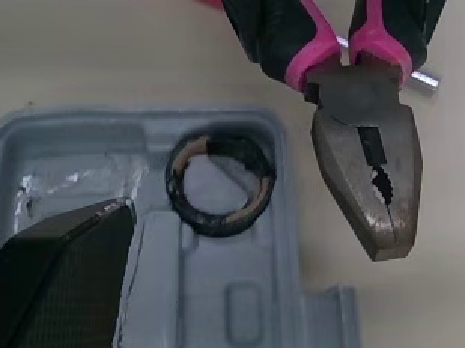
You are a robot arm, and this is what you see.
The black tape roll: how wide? around 1.7 inches
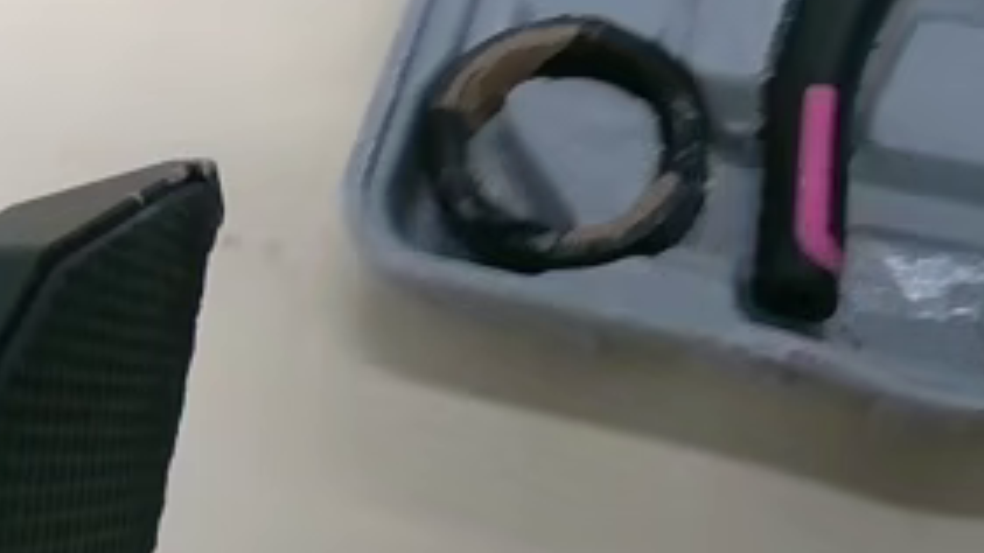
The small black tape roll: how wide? around 1.7 inches
